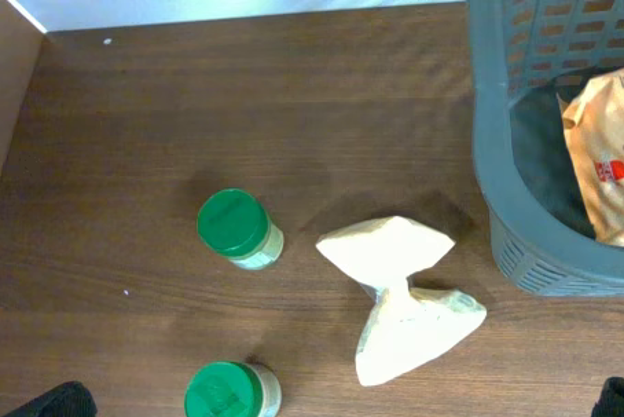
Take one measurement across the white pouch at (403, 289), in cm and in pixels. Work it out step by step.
Physical size ~ 14.6 cm
Edges: (380, 219), (427, 361)
Apparent size = sqrt((427 - 380)**2 + (361 - 219)**2) = 150 px
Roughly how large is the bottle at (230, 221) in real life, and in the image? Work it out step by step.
Physical size ~ 9.7 cm
Edges: (208, 199), (272, 262)
Apparent size = sqrt((272 - 208)**2 + (262 - 199)**2) = 90 px
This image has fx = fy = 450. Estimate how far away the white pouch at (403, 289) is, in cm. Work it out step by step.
Distance = focal length * physical size / apparent size = 450 * 14.6 / 150 = 43.8 cm
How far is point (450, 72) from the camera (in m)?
0.561
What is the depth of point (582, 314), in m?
0.457
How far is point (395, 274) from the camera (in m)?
0.438
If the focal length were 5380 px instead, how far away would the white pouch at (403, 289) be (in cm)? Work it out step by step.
Distance = focal length * physical size / apparent size = 5380 * 14.6 / 150 = 523.7 cm
